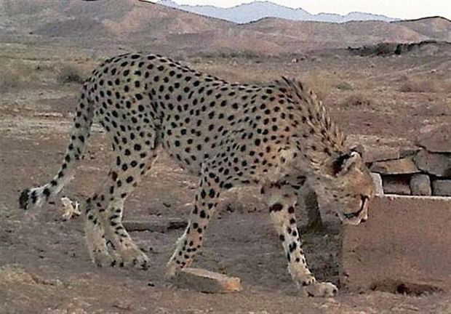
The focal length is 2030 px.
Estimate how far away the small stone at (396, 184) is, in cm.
1650.0
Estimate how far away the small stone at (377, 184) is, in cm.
1409.0
